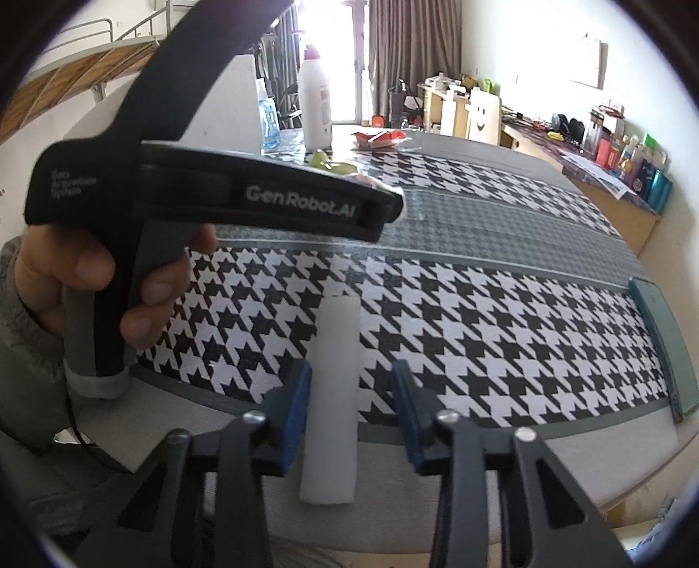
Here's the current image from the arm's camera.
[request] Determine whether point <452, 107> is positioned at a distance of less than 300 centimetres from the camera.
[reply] Yes
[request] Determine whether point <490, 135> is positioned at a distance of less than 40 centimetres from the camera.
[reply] No
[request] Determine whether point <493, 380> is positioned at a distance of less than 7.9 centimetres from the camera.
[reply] No
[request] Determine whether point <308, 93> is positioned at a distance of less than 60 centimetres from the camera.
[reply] Yes
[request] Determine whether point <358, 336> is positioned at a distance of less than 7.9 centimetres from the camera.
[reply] No
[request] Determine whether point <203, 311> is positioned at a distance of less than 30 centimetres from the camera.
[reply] Yes
